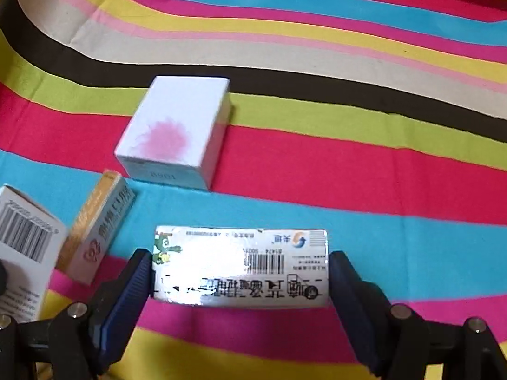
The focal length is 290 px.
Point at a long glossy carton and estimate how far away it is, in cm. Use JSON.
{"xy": [242, 266], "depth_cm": 10.6}
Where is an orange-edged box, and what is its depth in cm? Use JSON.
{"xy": [98, 234], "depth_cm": 17.2}
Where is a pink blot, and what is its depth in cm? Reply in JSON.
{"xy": [174, 133], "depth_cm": 19.5}
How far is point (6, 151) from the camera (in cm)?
23.6
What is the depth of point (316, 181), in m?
0.210
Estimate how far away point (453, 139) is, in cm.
22.8
